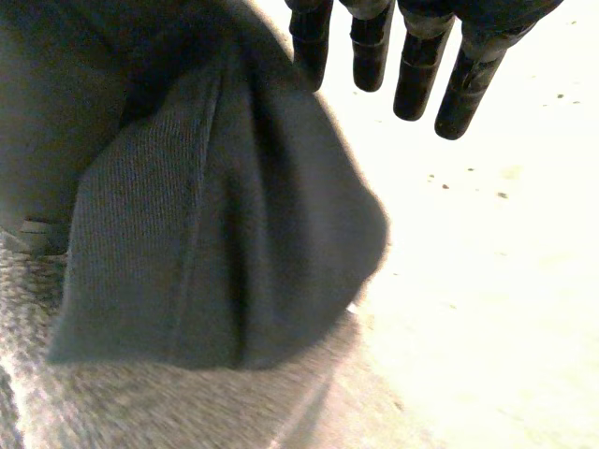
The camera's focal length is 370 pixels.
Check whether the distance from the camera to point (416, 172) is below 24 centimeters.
nope
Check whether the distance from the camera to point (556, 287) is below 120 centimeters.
yep
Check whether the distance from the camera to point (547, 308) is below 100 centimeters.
yep
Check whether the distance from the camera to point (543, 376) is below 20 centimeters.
nope
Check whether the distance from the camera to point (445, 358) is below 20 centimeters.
nope
